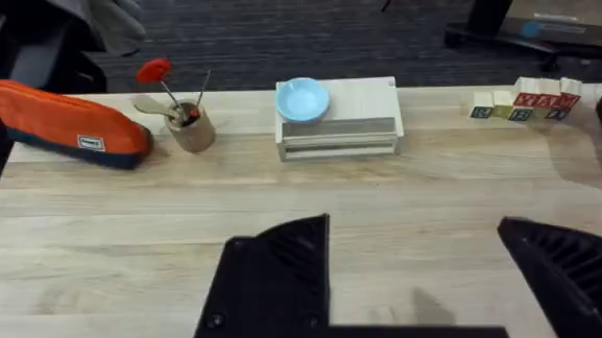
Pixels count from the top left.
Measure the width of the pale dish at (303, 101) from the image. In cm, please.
Close to 8.0 cm.

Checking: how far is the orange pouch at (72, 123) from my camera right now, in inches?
About 21.2 in from the camera.

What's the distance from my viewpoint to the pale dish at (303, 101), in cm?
Around 55.9 cm.

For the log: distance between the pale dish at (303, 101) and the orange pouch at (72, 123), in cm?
32.8 cm

